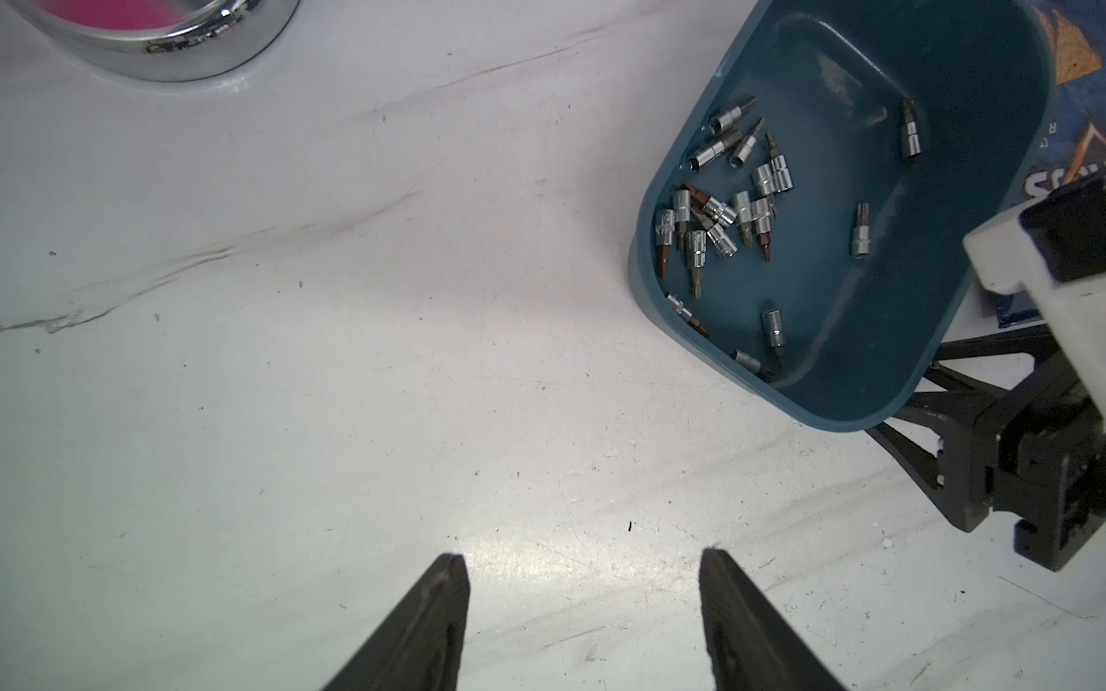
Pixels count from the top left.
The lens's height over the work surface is 232 mm.
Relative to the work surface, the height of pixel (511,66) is 0 mm.
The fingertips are 138 mm off the work surface.
